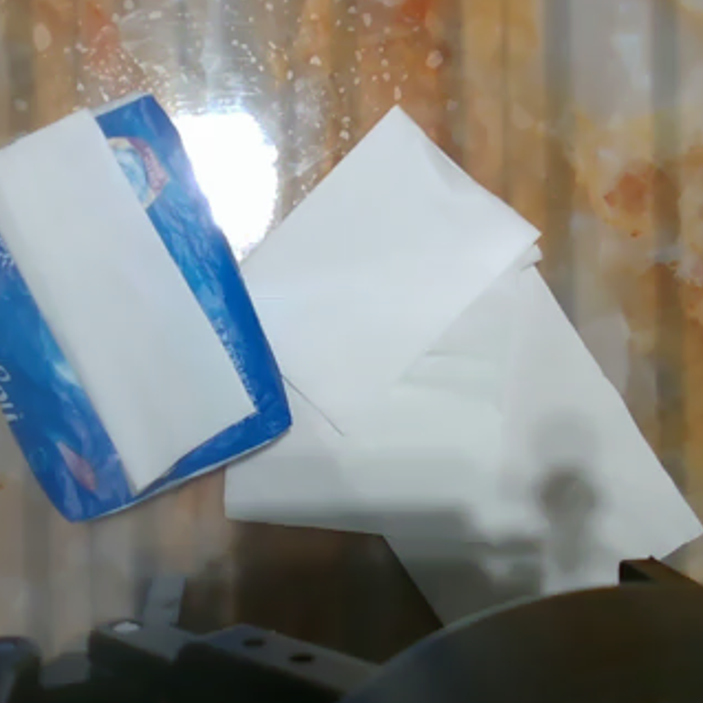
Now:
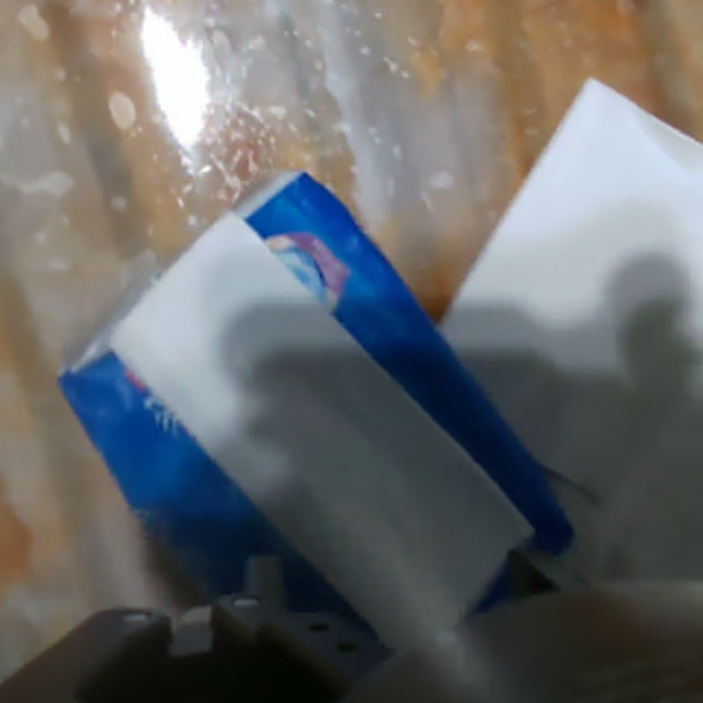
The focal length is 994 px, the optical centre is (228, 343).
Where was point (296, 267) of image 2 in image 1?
[128, 165]
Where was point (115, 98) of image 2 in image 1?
[39, 26]
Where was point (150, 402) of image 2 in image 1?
out of view
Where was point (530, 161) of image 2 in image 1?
[339, 156]
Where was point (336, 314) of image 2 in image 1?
[148, 208]
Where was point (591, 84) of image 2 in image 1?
[396, 111]
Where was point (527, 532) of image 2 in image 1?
[251, 411]
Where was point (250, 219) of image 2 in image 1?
[99, 117]
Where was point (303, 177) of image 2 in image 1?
[148, 98]
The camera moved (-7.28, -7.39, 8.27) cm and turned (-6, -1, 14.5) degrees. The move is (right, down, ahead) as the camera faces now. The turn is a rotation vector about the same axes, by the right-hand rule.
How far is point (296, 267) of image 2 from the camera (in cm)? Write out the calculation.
Match in image 1: (128, 165)
Lens distortion: small
Corrected for the turn = (128, 165) rotated by (6, 1, -14.5) degrees = (88, 86)
Disparity in x = 88 − 296 = -208 px
Pixels from centre = 88 − 228 = -140 px
Depth = (focal length × move right − pixels from centre × move ahead) ÷ disparity = (994 × (-7.28) − (-140) × 8.27) ÷ (-208) = (-7236.32 − (-1157.8)) ÷ (-208) = -6078.52 ÷ (-208) = 29.2 cm
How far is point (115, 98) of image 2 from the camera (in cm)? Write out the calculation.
Match in image 1: (39, 26)
Lens distortion: small
Corrected for the turn = (39, 26) rotated by (6, 1, -14.5) degrees = (-39, -32)
Disparity in x = -39 − 115 = -154 px
Pixels from centre = -39 − 228 = -267 px
Depth = (focal length × move right − pixels from centre × move ahead) ÷ disparity = (994 × (-7.28) − (-267) × 8.27) ÷ (-154) = (-7236.32 − (-2208.09)) ÷ (-154) = -5028.23 ÷ (-154) = 32.7 cm
